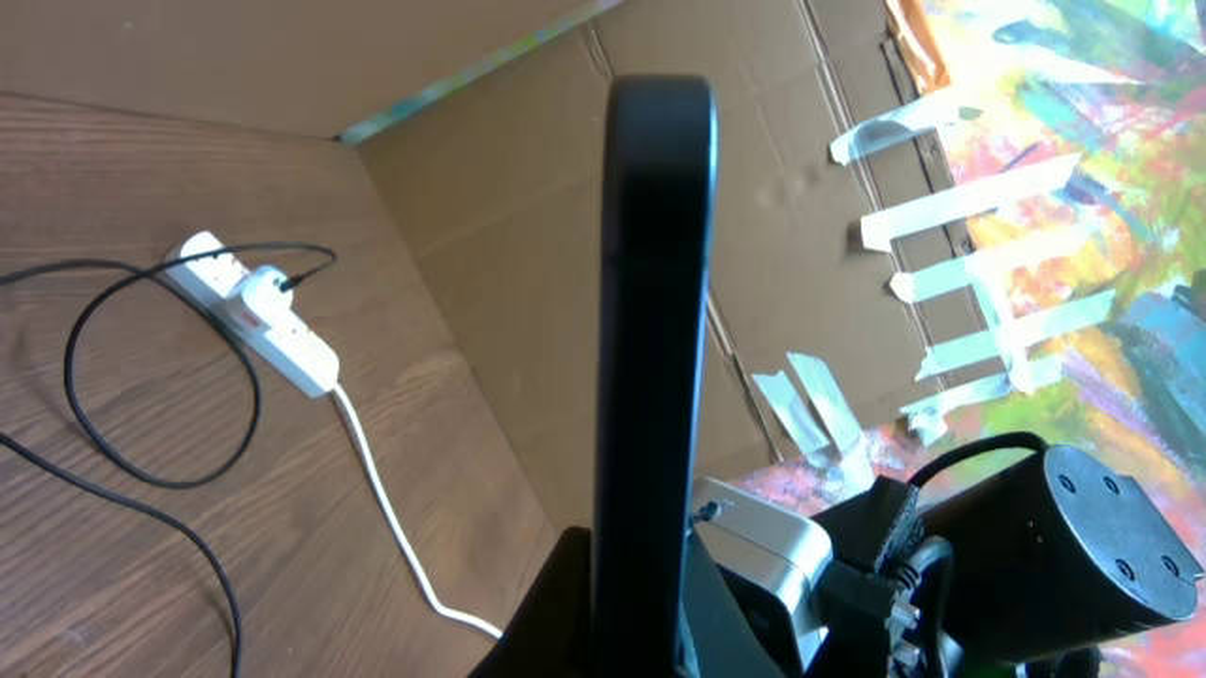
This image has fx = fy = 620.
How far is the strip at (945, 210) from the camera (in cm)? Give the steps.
Real size ≈ 32.7 cm
Edge pixels: (863, 237), (1071, 171)
Size in pixels = sqrt((1071 - 863)^2 + (237 - 171)^2) = 218 px
Distance from the camera = focal length * real size / size in pixels = 620 * 32.7 / 218 = 93.0 cm
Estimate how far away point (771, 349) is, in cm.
105.1
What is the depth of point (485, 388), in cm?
111.9
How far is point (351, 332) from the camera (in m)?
0.806
